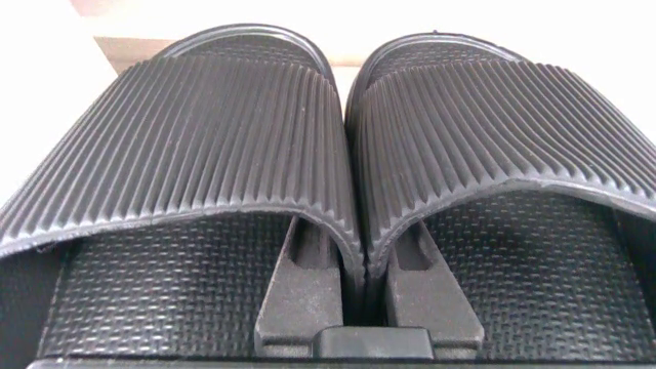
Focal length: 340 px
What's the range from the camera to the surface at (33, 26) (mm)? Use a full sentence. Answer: The camera sees the surface at (33, 26) at a depth of 193 mm.
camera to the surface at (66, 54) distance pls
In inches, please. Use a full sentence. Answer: The camera is separated from the surface at (66, 54) by 8.7 in.
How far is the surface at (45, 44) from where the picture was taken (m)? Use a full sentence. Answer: The surface at (45, 44) sits 0.204 m from the camera.
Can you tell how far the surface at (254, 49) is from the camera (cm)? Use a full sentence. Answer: Measured from the camera, the surface at (254, 49) is 18.3 cm away.
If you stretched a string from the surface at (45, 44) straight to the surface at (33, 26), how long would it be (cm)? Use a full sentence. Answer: The surface at (45, 44) and the surface at (33, 26) sit about 1.2 cm from each other.
